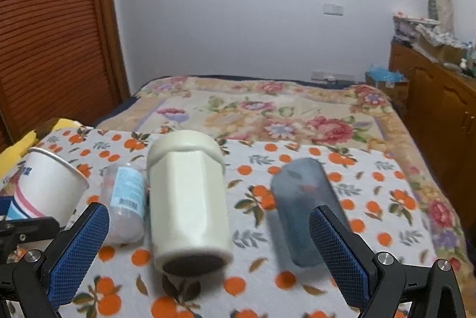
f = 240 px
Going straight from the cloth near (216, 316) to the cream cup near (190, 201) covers 10.9 cm.
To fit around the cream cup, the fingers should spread 7.0 cm.
